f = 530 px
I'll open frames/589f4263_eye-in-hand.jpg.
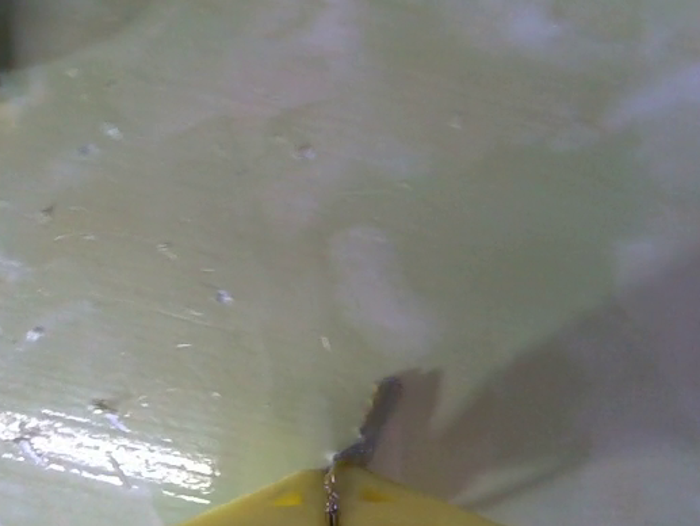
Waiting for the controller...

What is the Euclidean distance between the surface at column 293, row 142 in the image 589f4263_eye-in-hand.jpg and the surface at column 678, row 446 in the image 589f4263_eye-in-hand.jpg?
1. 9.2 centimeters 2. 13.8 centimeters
1
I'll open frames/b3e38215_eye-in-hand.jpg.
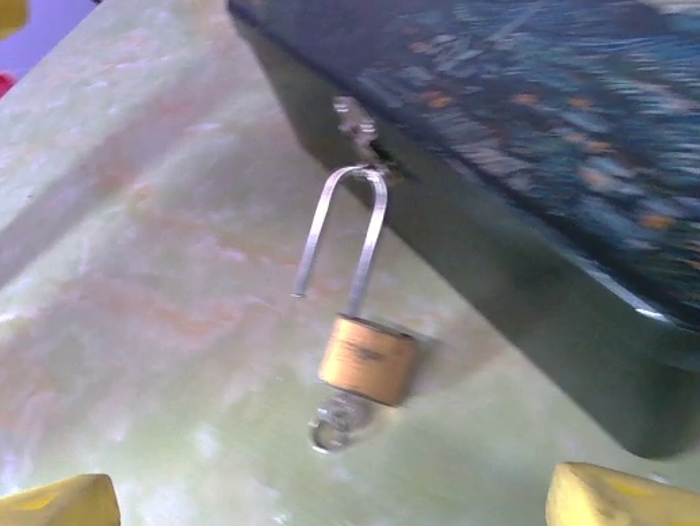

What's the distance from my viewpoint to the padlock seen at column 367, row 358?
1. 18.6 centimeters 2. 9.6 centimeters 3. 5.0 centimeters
1
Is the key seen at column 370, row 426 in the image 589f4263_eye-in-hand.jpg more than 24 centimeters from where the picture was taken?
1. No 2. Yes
1
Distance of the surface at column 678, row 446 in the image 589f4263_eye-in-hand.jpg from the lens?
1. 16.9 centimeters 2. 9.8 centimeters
2
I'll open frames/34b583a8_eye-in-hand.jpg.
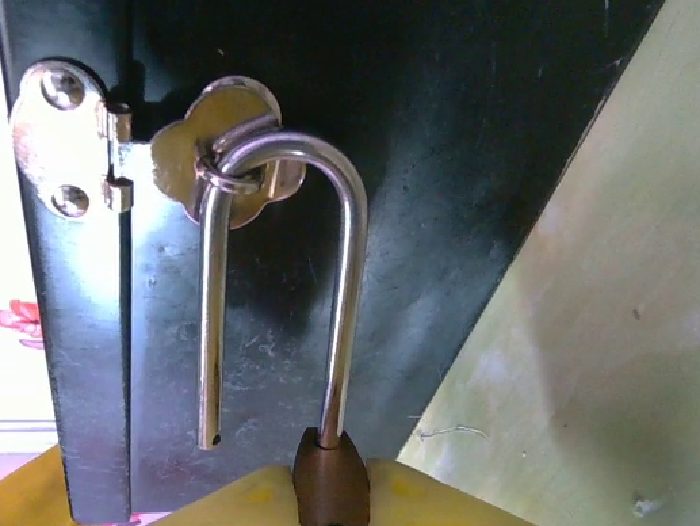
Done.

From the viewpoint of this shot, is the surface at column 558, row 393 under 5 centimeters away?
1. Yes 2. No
2
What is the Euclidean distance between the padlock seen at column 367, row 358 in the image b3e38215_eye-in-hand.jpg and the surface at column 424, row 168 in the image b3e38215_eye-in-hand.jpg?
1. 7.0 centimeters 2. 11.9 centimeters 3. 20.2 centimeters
1
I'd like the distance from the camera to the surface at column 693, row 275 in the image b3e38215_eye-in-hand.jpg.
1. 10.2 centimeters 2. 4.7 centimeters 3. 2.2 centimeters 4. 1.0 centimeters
1
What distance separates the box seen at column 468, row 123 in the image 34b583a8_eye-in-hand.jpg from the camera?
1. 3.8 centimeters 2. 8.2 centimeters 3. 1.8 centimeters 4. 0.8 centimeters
2
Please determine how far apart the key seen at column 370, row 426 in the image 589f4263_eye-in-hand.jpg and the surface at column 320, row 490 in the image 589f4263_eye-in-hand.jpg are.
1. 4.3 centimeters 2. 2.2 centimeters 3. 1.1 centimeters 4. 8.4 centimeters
2
